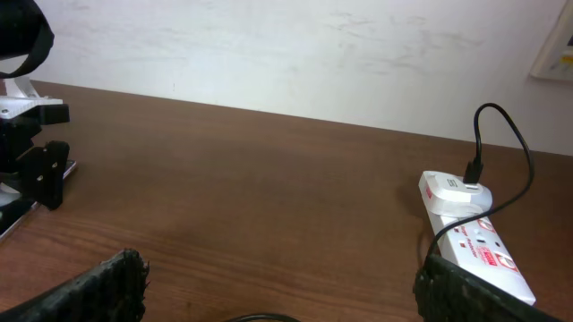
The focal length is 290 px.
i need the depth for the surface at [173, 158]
0.457 metres.

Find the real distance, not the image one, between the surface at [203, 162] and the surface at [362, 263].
0.275 metres.

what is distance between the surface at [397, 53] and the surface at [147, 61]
0.523 metres.

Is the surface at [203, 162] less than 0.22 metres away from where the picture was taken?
Nope.

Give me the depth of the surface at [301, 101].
0.625 metres.

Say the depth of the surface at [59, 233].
0.311 metres.

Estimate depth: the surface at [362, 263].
0.310 metres.

